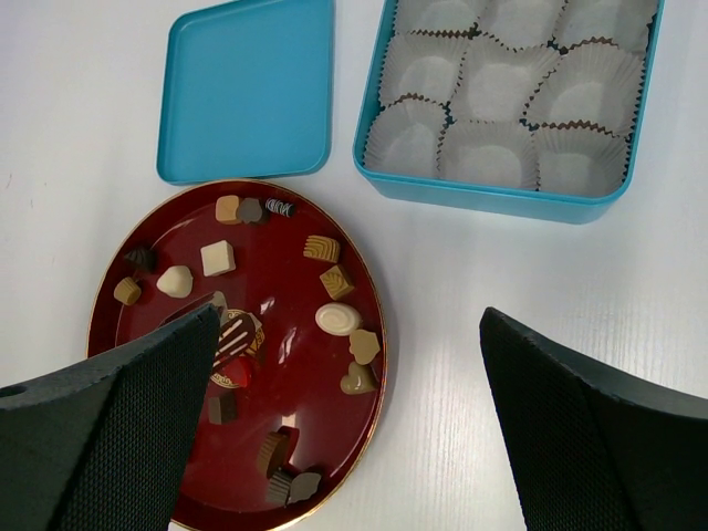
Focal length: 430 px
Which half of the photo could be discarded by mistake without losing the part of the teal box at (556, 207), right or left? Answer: left
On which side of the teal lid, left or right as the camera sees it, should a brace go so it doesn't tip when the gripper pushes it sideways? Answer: left
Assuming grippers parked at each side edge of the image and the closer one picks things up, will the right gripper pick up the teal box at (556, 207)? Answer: yes
